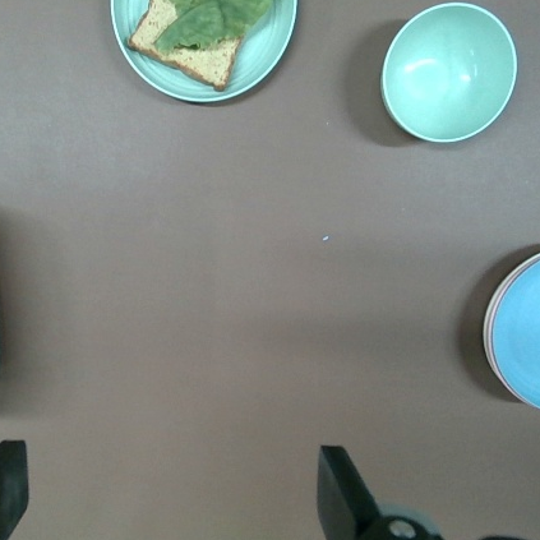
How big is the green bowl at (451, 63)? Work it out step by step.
Actual span ≈ 13.5 cm
Edge pixels: (449, 3), (449, 141)
Apparent span = 141 - 3 = 138 px
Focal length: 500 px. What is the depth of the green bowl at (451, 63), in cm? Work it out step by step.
Distance from the camera = focal length · actual span / apparent span = 500 · 13.5 / 138 = 48.9 cm
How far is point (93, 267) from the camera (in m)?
0.608
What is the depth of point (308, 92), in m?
0.558
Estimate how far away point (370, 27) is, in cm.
54.3
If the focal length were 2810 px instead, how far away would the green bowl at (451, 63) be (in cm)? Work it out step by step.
Distance from the camera = focal length · actual span / apparent span = 2810 · 13.5 / 138 = 274.9 cm
